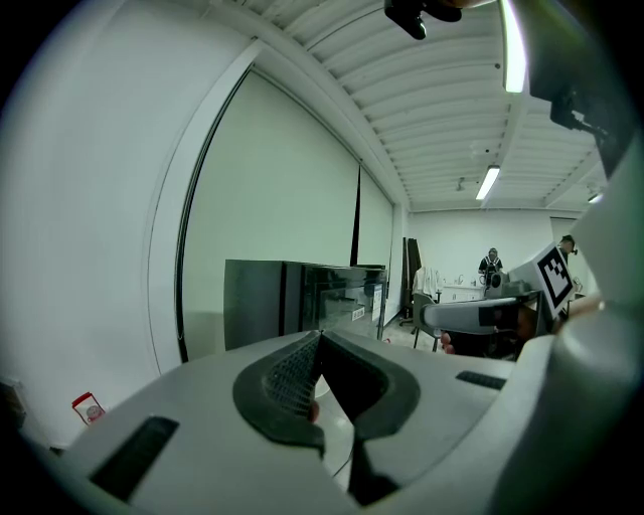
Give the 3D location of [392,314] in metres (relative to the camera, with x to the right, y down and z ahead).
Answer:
(1.485, 1.184, 2.869)

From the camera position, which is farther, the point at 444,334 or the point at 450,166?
the point at 450,166

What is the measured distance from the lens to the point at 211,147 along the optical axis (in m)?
0.628

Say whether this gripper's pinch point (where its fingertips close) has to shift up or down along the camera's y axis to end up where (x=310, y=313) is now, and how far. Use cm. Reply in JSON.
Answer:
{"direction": "down", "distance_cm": 2.9}

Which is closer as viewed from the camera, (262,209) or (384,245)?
(262,209)

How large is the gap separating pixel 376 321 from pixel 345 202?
61.81 inches

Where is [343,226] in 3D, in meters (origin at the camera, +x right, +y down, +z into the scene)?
(0.260, -0.353, 1.726)

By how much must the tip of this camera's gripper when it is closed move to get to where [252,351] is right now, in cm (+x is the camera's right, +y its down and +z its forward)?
(-4.7, 0.0, -3.6)

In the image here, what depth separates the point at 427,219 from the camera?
11.753 feet

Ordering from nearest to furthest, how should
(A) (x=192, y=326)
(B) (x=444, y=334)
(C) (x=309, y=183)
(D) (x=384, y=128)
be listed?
(B) (x=444, y=334) → (A) (x=192, y=326) → (C) (x=309, y=183) → (D) (x=384, y=128)

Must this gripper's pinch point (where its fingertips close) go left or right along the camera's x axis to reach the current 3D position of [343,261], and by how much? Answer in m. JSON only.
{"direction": "right", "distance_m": 0.255}

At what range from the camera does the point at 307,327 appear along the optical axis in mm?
211

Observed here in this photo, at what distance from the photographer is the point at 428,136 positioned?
1.571 metres

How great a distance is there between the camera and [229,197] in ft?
2.490

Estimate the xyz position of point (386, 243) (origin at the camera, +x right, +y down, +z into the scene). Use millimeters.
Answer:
(1316, -267, 2896)

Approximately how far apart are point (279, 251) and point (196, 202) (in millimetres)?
601

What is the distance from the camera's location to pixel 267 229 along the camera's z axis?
97.3 cm

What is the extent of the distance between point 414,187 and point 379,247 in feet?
6.116

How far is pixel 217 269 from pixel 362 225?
1.839 m

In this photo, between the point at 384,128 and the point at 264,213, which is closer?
the point at 264,213

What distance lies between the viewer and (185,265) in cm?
59.0

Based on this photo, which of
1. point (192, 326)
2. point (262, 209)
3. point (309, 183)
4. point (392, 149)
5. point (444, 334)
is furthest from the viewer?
point (392, 149)

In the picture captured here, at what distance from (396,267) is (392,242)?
55.9 centimetres

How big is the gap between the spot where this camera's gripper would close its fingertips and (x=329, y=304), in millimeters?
141

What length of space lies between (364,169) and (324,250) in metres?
1.586

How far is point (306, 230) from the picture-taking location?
1.265 m

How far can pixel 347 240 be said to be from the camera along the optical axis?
1.807 metres
